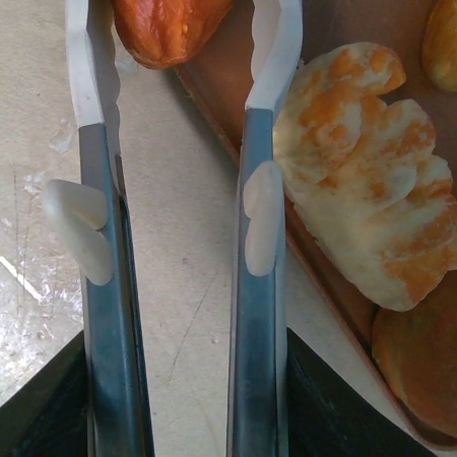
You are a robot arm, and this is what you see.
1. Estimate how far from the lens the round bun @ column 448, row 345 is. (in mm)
173 millimetres.
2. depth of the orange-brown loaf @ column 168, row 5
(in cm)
11.2 centimetres.
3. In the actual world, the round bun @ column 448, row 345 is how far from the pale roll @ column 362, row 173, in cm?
9.2 centimetres.
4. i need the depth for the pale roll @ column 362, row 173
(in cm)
14.7 centimetres.
